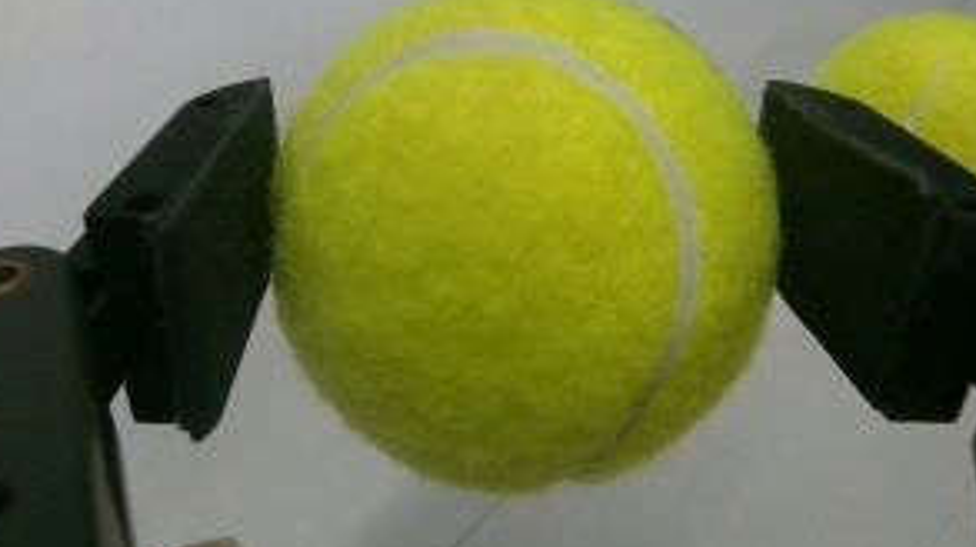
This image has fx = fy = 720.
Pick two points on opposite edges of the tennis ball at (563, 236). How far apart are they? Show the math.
True size ≈ 6.5 cm
Opposite edges: (278, 236), (777, 236)
Size in the image = 777 - 278 = 499 px
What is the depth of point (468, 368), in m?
0.083
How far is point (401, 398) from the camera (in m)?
0.087
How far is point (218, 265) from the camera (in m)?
0.085
